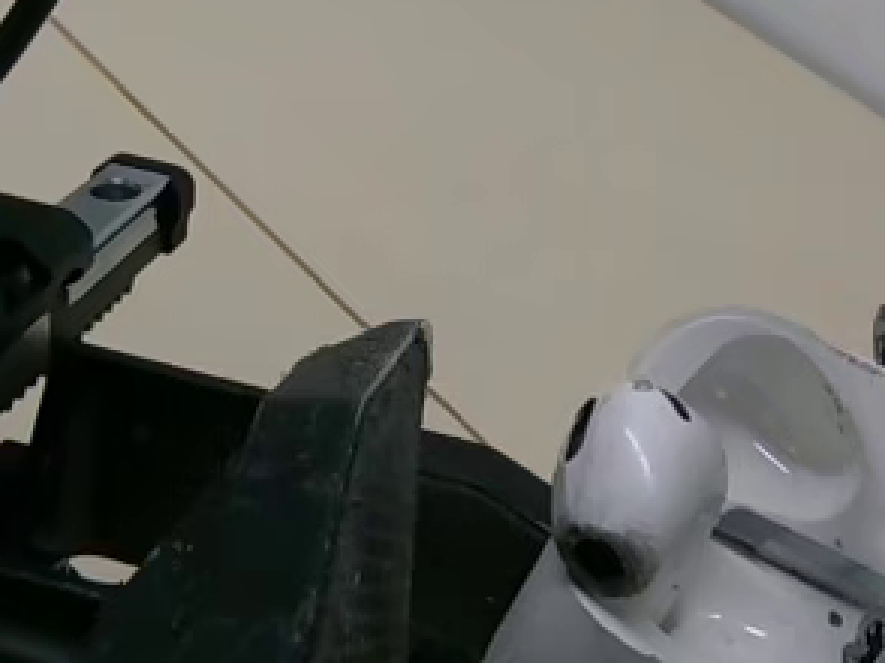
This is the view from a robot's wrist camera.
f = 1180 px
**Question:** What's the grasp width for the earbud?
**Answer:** 1.4 centimeters

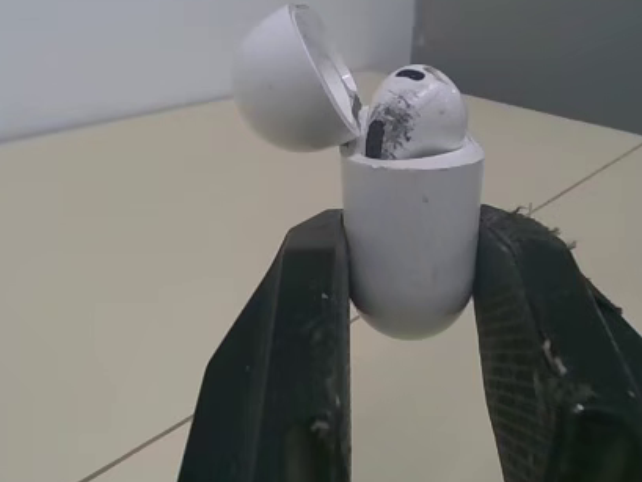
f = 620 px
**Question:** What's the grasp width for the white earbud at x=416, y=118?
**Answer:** 1.3 centimeters

